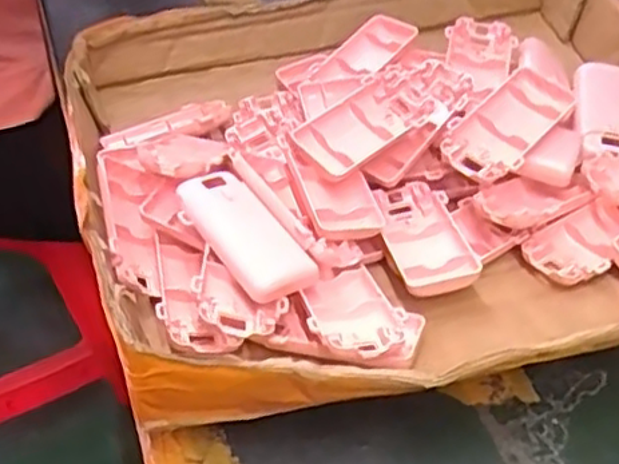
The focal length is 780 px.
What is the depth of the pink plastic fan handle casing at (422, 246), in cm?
47.3
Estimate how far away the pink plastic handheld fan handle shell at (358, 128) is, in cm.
50.0
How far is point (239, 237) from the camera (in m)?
0.428
